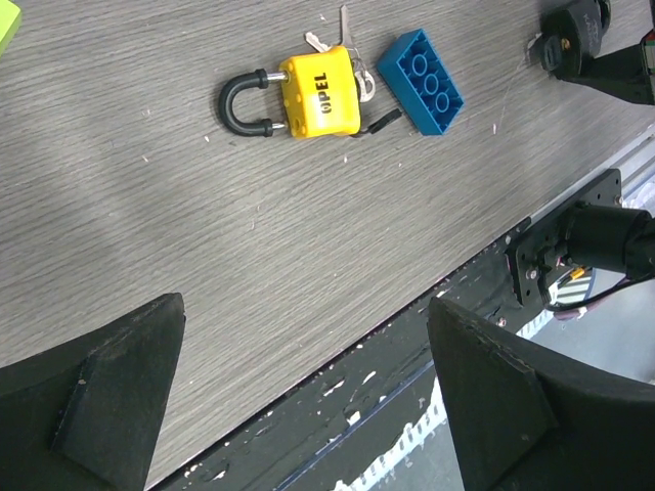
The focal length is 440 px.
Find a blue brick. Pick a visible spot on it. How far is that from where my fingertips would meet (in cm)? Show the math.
Where the fingertips would meet: pixel (302, 301), depth ≈ 14.9 cm
Blue brick: pixel (409, 65), depth ≈ 28.2 cm
Forward = object depth - fingertip depth = 28.2 - 14.9 = 13.3 cm
Right of the fingertips ≈ 6.6 cm
Down from the fingertips ≈ -13.4 cm
Total distance = √(forward² + right² + down²) = √(13.3² + 6.6² + (-13.4)²) = 20.0 cm
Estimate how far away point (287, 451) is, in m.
0.307
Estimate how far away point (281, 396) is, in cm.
30.1
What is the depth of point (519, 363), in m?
0.085
